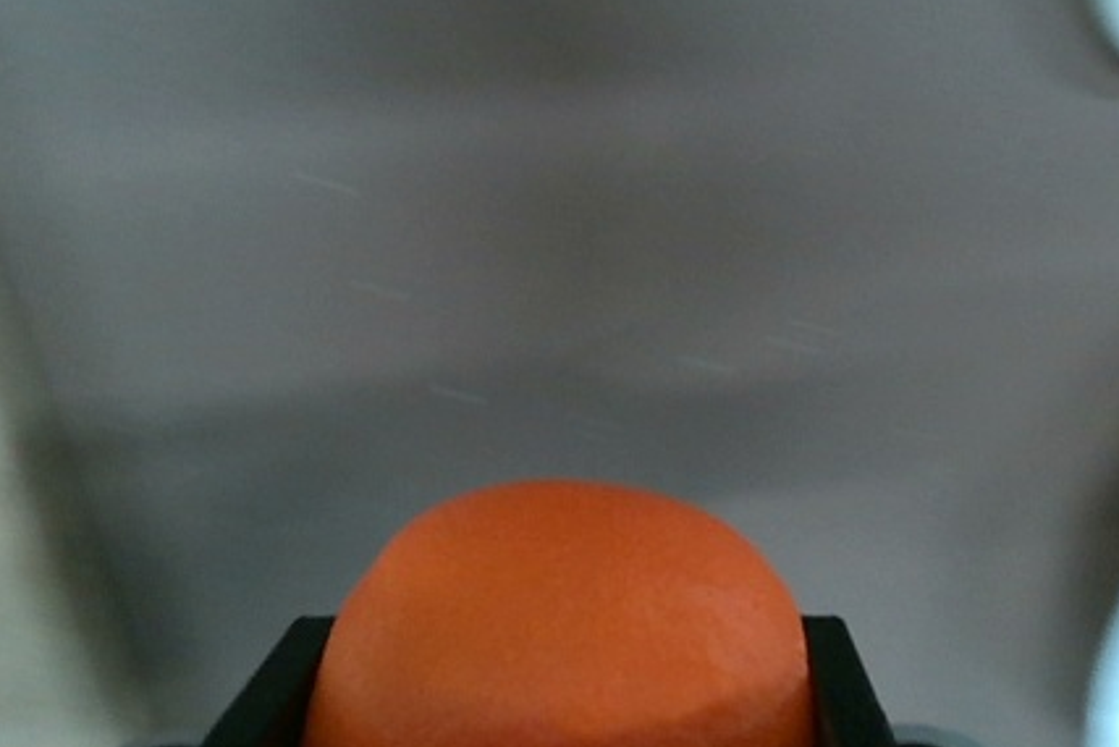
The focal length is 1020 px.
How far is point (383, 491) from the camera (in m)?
0.232
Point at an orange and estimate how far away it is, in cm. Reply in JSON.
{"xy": [562, 701], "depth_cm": 12.0}
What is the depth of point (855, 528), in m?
0.257
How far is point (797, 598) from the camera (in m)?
0.264
